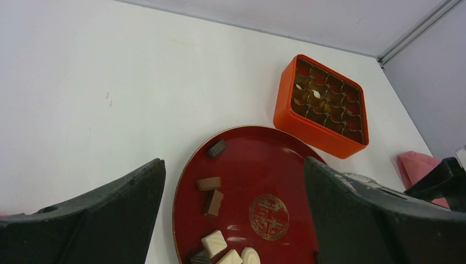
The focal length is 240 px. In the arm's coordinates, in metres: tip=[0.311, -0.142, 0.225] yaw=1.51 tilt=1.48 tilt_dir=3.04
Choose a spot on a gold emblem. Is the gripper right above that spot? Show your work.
Gold emblem: pixel (269, 218)
Spot straight below the gripper: (180, 228)
Gap right in the image ≈ 0.135 m
Gap up in the image ≈ 0.025 m
Image right, in the arm's axes = (cos(yaw), sin(yaw)) = (cos(1.51), sin(1.51)) = (0.061, 0.998)
Image up, in the arm's axes = (-sin(yaw), cos(yaw)) = (-0.998, 0.061)
Move = gap right · image right + gap up · image up = 0.135 · (0.061, 0.998) + 0.025 · (-0.998, 0.061) = (-0.017, 0.136) m
Goal = tip + move = (0.311, -0.142) + (-0.017, 0.136) = (0.294, -0.006) m
Distance to move = √((-0.017)² + 0.136²) = 0.137 m
Lined up (within 0.02 m)? 0.137 ≥ 0.02, so no
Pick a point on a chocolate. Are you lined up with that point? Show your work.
Chocolate: pixel (209, 183)
Spot straight below the gripper: (180, 228)
Gap right in the image ≈ 0.031 m
Gap up in the image ≈ 0.059 m
Image right, in the arm's axes = (cos(yaw), sin(yaw)) = (cos(1.51), sin(1.51)) = (0.061, 0.998)
Image up, in the arm's axes = (-sin(yaw), cos(yaw)) = (-0.998, 0.061)
Move = gap right · image right + gap up · image up = 0.031 · (0.061, 0.998) + 0.059 · (-0.998, 0.061) = (-0.057, 0.035) m
Goal = tip + move = (0.311, -0.142) + (-0.057, 0.035) = (0.254, -0.107) m
Distance to move = √((-0.057)² + 0.035²) = 0.067 m
Lined up (within 0.02 m)? 0.067 ≥ 0.02, so no
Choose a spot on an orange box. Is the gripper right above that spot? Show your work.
Orange box: pixel (319, 114)
Spot straight below the gripper: (180, 228)
Gap right in the image ≈ 0.241 m
Gap up in the image ≈ 0.223 m
Image right, in the arm's axes = (cos(yaw), sin(yaw)) = (cos(1.51), sin(1.51)) = (0.061, 0.998)
Image up, in the arm's axes = (-sin(yaw), cos(yaw)) = (-0.998, 0.061)
Move = gap right · image right + gap up · image up = 0.241 · (0.061, 0.998) + 0.223 · (-0.998, 0.061) = (-0.208, 0.254) m
Goal = tip + move = (0.311, -0.142) + (-0.208, 0.254) = (0.103, 0.112) m
Distance to move = √((-0.208)² + 0.254²) = 0.328 m
Lined up (within 0.02 m)? 0.328 ≥ 0.02, so no
